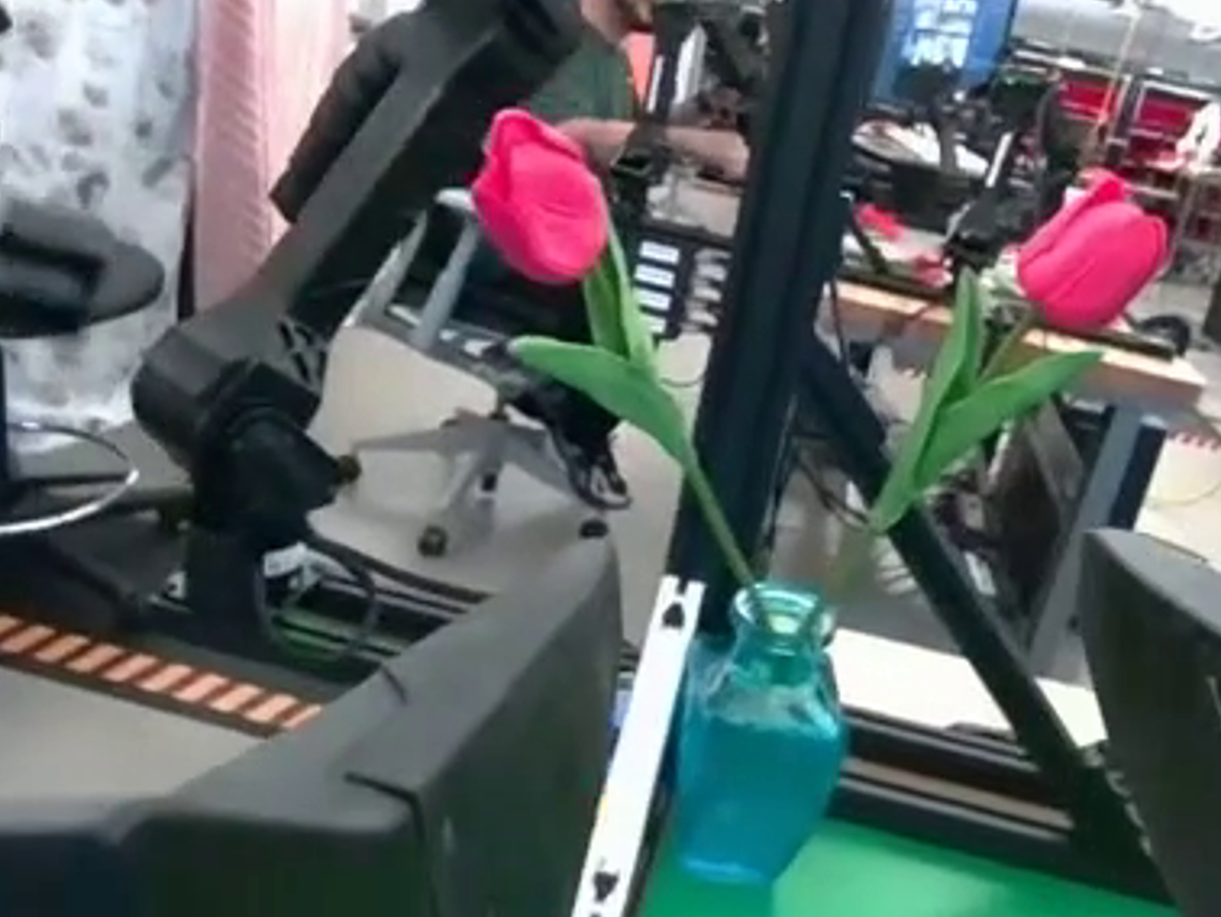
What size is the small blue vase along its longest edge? Approximately 13.3 cm.
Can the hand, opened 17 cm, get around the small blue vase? Yes.
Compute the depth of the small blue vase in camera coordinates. Approximately 43.8 cm.
